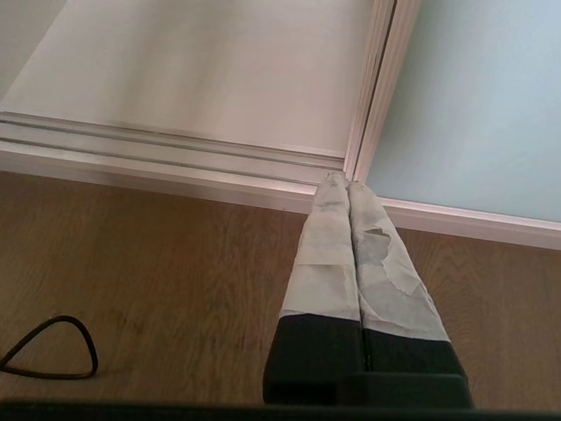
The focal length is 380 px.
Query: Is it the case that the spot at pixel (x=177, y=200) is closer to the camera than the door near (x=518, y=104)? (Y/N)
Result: N.
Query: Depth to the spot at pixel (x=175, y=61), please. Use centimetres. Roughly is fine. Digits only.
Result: 81
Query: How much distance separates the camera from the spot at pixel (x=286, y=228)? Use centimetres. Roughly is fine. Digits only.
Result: 72
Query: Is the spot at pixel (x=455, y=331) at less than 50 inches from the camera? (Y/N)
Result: Y.
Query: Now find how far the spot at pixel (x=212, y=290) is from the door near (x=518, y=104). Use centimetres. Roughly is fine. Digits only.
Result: 54
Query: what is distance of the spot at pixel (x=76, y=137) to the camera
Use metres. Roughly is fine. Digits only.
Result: 0.74
